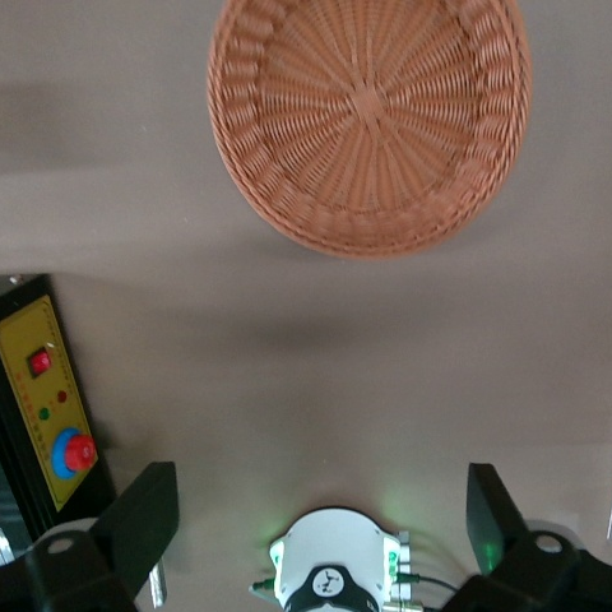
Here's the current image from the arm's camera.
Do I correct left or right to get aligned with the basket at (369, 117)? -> right
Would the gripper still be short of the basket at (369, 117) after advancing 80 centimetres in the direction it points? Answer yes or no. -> no
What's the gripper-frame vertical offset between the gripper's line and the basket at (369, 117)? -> up: 18.9 centimetres
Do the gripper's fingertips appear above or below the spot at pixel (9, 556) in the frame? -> above
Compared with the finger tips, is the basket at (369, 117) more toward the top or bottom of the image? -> top
